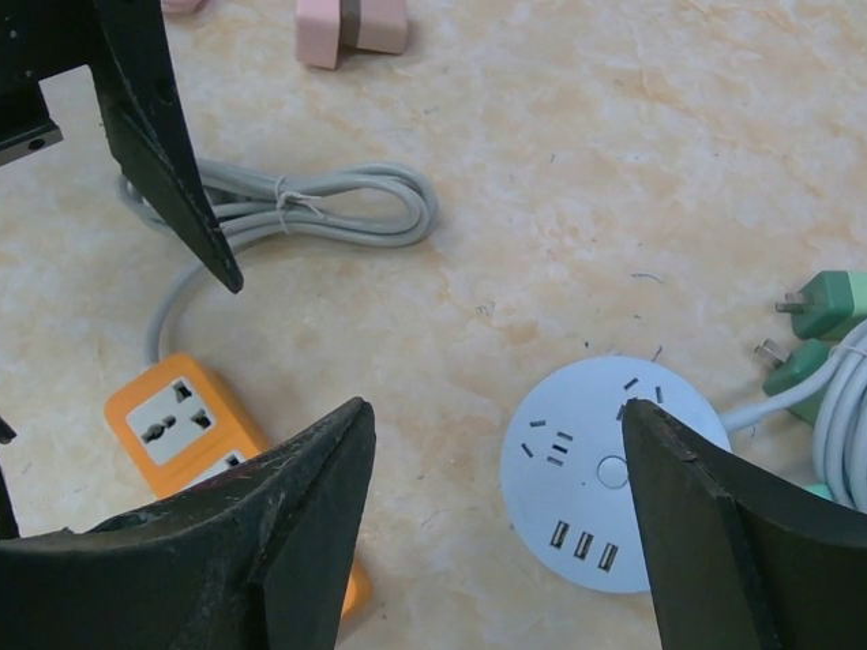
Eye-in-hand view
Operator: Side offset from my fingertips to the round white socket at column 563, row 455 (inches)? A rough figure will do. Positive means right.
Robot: 1
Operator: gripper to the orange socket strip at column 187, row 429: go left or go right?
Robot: left
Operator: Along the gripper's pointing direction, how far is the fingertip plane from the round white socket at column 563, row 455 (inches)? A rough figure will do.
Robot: 2
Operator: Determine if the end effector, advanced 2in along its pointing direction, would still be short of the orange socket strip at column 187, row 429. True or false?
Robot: true
